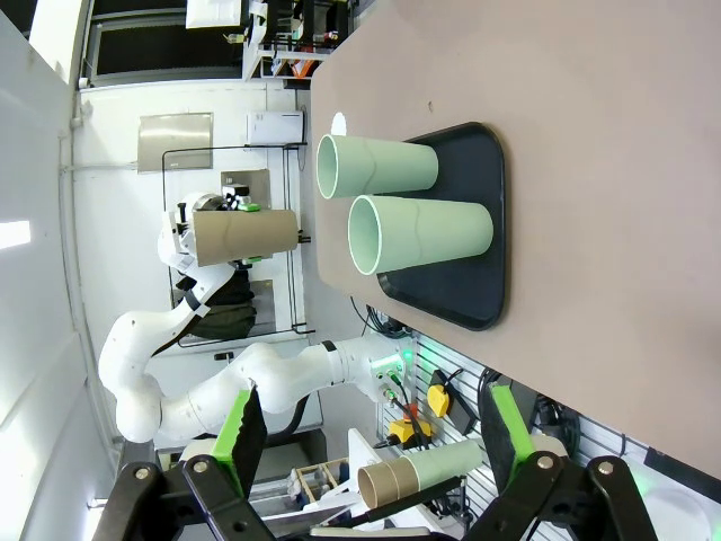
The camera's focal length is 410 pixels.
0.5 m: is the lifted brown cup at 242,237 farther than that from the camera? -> Yes
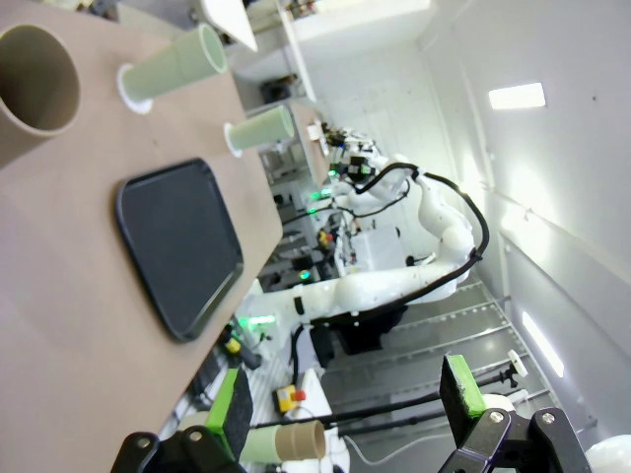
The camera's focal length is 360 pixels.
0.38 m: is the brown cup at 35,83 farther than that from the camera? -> No
